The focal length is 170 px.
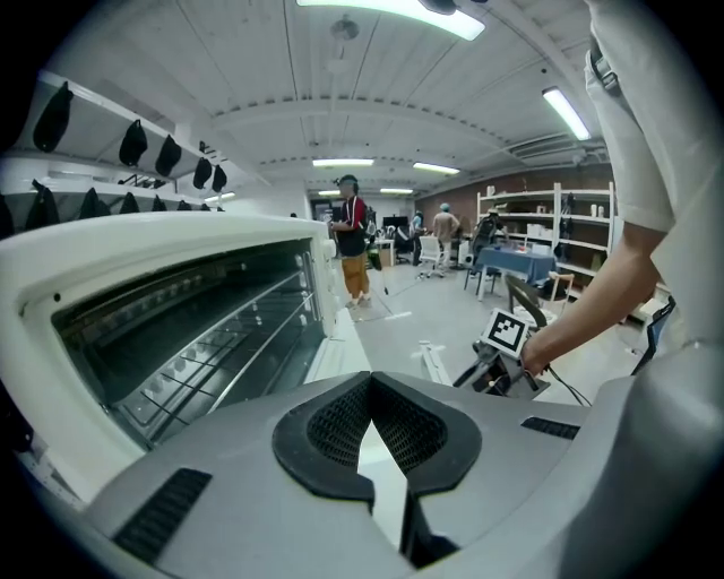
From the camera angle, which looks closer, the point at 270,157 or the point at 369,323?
the point at 369,323

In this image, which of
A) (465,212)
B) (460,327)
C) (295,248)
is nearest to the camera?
(295,248)

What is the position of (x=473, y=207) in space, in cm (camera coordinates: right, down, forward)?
(305.8, -231.8, 424.5)

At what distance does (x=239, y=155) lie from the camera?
2360mm

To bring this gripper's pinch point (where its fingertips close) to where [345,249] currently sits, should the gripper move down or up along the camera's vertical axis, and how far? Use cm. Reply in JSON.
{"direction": "up", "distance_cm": 50.3}

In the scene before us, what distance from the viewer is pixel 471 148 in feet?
9.344

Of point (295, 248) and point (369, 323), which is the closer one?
point (295, 248)

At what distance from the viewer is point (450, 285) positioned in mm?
3231

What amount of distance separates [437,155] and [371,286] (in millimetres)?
3661

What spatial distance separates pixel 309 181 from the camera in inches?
184.98

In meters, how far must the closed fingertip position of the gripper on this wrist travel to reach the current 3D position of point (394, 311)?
2.257

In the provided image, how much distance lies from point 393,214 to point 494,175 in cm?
317.5

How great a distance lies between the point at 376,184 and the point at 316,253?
18.267 ft

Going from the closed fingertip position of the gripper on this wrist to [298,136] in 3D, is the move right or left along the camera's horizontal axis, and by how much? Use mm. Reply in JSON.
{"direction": "left", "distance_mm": 1298}

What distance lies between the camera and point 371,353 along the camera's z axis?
1546 millimetres

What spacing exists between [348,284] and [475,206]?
4504mm

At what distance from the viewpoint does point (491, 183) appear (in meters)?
3.567

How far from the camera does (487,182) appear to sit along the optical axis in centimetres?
369.4

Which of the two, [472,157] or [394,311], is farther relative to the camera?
[472,157]

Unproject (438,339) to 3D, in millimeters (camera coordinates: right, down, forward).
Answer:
(739, 552, 1679)

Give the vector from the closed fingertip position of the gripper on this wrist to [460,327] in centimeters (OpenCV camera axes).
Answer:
(108.9, 42.0, 173.7)

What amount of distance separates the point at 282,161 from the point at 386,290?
393.1cm

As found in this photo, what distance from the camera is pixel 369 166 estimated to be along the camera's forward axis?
3982mm

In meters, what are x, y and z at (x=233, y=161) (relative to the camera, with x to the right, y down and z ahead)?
(-2.550, -2.406, 2.311)

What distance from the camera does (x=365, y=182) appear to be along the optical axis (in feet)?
15.922

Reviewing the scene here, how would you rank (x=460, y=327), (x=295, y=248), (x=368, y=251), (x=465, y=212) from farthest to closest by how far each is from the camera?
(x=465, y=212) → (x=368, y=251) → (x=460, y=327) → (x=295, y=248)

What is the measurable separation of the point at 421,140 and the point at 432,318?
353.2 cm
